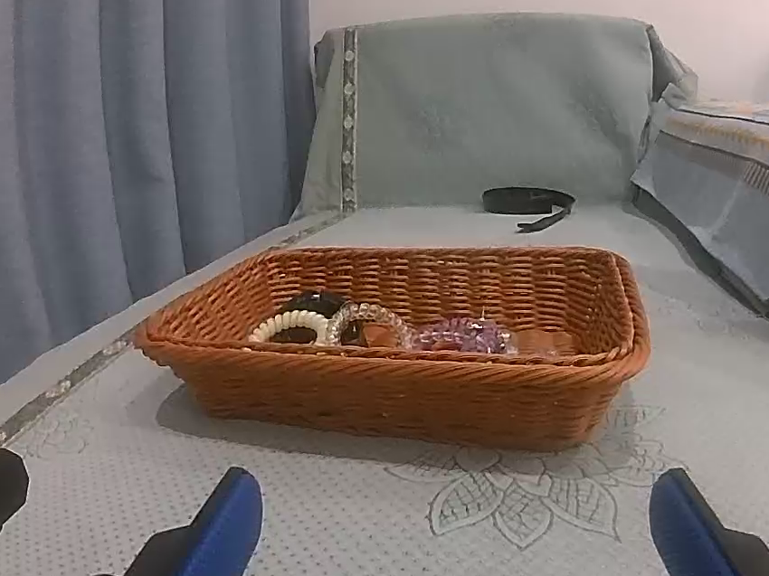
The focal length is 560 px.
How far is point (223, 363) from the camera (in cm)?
26.5
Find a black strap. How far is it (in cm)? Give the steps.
Pixel: (515, 202)
Edge pixels: (486, 209), (570, 209)
Size in the image = 570 - 486 = 84 px
Real size ≈ 16.6 cm
Depth = focal length · real size / size in the image = 560 · 16.6 / 84 = 110.7 cm
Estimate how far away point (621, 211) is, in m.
1.051
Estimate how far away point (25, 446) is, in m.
0.288
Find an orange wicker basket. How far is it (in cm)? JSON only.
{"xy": [575, 299], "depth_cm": 39.4}
